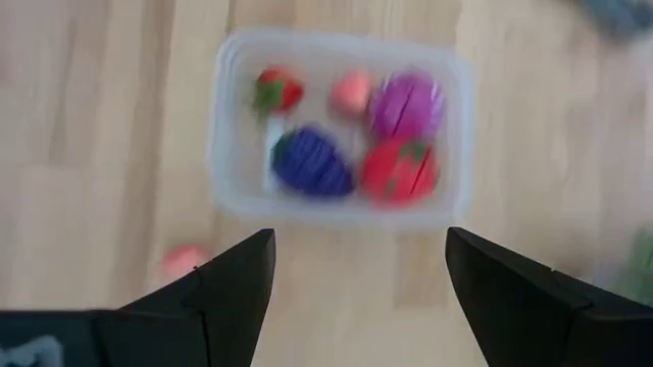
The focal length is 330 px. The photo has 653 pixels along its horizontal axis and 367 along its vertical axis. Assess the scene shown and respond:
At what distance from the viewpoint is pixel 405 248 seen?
0.267 metres

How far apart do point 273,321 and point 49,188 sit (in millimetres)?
190

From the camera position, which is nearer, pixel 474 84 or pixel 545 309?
pixel 545 309

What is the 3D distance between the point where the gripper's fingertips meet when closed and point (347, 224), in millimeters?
154

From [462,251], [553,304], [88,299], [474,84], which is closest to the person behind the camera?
[553,304]

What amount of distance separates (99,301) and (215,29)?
22.2 cm

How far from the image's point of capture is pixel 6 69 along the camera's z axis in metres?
0.238

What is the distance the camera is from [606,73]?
0.302 m

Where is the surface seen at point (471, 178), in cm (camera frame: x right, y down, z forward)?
(12.1, -0.6, 27.8)

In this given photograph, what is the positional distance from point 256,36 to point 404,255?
0.638 ft

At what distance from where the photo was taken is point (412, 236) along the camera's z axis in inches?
10.57

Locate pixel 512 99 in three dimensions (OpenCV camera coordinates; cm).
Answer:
(16.1, -7.6, 28.8)

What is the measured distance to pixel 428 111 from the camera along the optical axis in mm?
226

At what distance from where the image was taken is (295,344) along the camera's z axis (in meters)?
0.251

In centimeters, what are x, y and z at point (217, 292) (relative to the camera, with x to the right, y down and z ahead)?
(-2.2, 2.1, 6.5)

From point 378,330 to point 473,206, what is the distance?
0.129 metres

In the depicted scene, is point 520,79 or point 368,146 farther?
point 520,79

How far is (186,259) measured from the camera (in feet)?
0.732

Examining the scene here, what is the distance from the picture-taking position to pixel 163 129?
0.249 metres

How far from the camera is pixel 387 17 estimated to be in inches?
10.94

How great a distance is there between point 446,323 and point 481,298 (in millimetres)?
209

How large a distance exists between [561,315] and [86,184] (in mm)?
285

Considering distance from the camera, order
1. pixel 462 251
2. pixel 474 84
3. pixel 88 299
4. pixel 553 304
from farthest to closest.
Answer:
pixel 474 84, pixel 88 299, pixel 462 251, pixel 553 304

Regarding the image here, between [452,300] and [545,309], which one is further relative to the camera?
[452,300]

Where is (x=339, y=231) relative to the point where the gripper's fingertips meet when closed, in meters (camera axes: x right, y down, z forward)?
(-0.002, 0.018, 0.152)

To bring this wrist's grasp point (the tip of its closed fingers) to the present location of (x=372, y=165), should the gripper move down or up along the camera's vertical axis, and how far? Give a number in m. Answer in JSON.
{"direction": "up", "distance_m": 0.032}

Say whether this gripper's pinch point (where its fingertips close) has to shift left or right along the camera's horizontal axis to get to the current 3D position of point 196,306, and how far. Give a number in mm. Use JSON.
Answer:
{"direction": "left", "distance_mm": 34}
